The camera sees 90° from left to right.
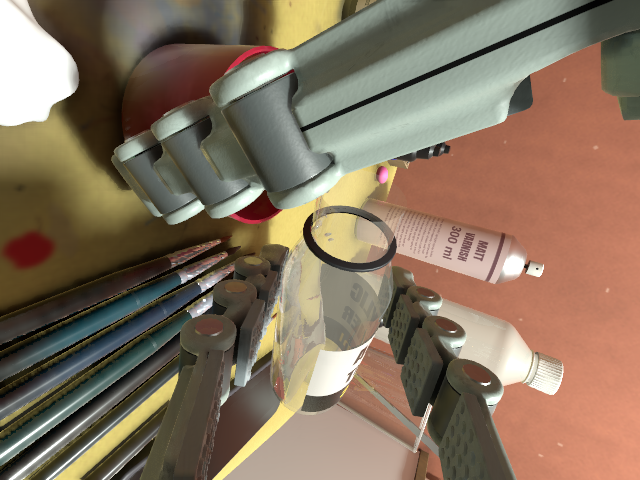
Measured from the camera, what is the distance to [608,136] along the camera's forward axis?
0.960 metres

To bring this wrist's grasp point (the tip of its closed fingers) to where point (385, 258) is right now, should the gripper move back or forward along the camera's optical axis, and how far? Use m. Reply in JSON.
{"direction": "back", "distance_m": 0.028}

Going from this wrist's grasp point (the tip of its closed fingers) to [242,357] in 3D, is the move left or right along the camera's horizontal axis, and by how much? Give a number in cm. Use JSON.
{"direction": "left", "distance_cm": 3.0}

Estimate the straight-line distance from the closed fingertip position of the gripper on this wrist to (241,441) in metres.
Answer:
0.191

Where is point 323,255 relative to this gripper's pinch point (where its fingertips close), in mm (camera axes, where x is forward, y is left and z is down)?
(-32, 5, -19)

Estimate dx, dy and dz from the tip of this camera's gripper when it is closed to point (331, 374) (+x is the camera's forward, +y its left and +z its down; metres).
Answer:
(0.007, 0.001, 0.041)

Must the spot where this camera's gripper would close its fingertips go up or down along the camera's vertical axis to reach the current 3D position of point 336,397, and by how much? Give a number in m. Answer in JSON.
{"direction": "down", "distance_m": 0.066}

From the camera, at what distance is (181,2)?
12.1cm

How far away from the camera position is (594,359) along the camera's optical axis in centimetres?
91.9

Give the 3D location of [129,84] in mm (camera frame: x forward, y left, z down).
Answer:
(110, 66, -54)

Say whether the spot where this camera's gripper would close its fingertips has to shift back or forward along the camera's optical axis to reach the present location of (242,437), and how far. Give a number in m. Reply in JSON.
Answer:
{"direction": "forward", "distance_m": 0.110}

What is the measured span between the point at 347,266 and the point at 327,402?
107 millimetres

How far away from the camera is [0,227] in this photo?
0.094m

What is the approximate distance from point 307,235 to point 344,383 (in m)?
0.094

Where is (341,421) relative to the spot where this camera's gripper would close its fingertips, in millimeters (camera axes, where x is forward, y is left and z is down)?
(949, -67, 600)

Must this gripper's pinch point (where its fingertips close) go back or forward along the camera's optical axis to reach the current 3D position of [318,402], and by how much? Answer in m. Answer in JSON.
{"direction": "forward", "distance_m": 0.030}

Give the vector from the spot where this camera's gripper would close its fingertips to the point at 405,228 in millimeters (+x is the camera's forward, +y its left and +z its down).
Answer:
(198, -86, -37)

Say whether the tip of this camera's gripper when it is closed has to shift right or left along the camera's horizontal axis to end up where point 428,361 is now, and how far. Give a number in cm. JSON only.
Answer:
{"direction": "right", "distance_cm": 2.6}

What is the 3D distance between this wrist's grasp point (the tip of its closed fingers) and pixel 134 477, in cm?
14.0

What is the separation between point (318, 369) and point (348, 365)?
0.58 inches
